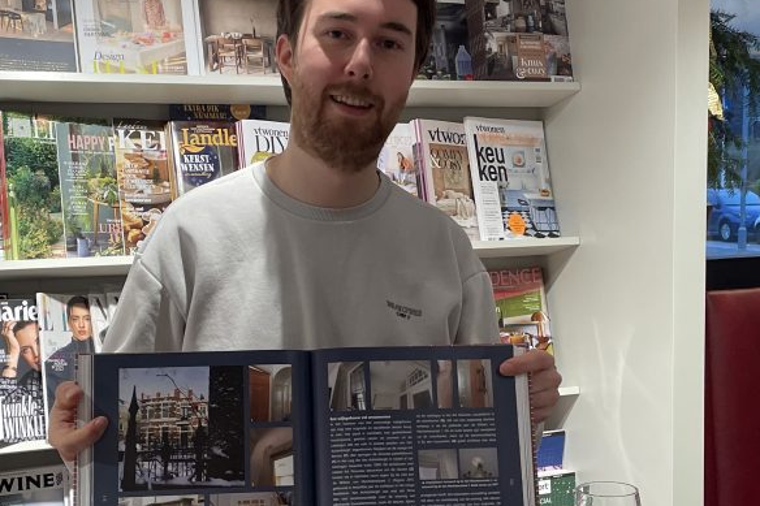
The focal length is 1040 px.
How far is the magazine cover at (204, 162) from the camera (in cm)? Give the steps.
Opposite edges: (183, 121), (183, 195)
Real size: about 18.3 cm
Size in pixels = 195 - 121 = 74 px
Depth = focal length * real size / size in pixels = 1040 * 18.3 / 74 = 257.2 cm
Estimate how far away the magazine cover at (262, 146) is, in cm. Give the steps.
Opposite edges: (237, 139), (288, 139)
Real size: about 12.8 cm
Size in pixels = 288 - 237 = 51 px
Depth = focal length * real size / size in pixels = 1040 * 12.8 / 51 = 261.0 cm
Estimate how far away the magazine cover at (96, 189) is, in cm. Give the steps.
Opposite edges: (83, 122), (97, 256)
Real size: about 31.7 cm
Size in pixels = sqrt((97 - 83)^2 + (256 - 122)^2) = 135 px
Depth = focal length * real size / size in pixels = 1040 * 31.7 / 135 = 244.2 cm
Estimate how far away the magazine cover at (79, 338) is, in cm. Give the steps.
Opposite edges: (52, 294), (52, 405)
Real size: about 26.2 cm
Size in pixels = 405 - 294 = 111 px
Depth = focal length * real size / size in pixels = 1040 * 26.2 / 111 = 245.5 cm
